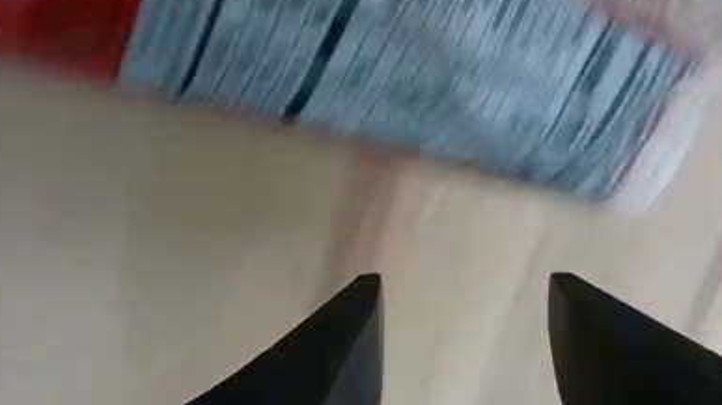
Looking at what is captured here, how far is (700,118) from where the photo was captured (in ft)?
0.514

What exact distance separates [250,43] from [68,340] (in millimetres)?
62

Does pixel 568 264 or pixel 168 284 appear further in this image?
pixel 568 264

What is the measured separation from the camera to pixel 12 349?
107 millimetres

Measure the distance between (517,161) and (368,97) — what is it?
0.136 ft

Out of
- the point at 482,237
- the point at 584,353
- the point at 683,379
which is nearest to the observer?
the point at 683,379

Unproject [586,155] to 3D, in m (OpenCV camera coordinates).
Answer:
(0.053, -0.011, 0.137)

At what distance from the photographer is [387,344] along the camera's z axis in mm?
144

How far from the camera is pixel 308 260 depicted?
124mm

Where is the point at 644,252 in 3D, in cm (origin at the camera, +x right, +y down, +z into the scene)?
(8.5, 1.5, 17.4)

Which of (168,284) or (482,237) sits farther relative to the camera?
(482,237)

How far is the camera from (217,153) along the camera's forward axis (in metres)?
0.107

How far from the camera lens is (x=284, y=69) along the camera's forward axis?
9.7 cm

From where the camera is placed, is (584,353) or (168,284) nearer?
(584,353)

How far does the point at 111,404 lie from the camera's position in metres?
0.120

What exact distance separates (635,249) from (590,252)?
1.9 centimetres

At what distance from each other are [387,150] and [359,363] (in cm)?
5.2

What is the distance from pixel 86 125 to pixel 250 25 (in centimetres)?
3.0

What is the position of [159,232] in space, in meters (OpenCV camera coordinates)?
(-0.035, 0.005, 0.109)

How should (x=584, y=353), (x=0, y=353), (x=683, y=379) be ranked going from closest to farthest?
(x=683, y=379) < (x=584, y=353) < (x=0, y=353)

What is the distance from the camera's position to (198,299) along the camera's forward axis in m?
0.118

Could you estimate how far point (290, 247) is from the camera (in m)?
0.121

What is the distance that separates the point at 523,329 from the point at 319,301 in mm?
66
